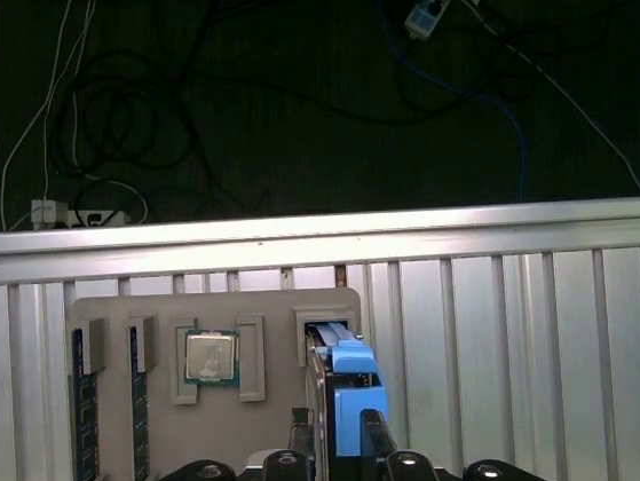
distance from camera to the spot near (352,376)? (in inches) Answer: 7.2 in
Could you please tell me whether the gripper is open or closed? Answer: The gripper's fingers are apart, with a blue and dark part between them.
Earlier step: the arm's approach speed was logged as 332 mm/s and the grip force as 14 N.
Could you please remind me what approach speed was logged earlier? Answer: 332 mm/s
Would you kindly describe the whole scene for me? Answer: A grey plate holds a processor chip in the middle and two thin circuit boards upright on the left. On the right side, a part with blue pieces sits between the dark gripper fingers. Behind the work area, several cables lie loosely on a dark floor.
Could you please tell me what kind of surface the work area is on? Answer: It is on a silver, ribbed metal table.
what is distance between the grey holder tray near (275,317) and the ribbed metal table near (520,352)
(in inches) Answer: 7.4 in
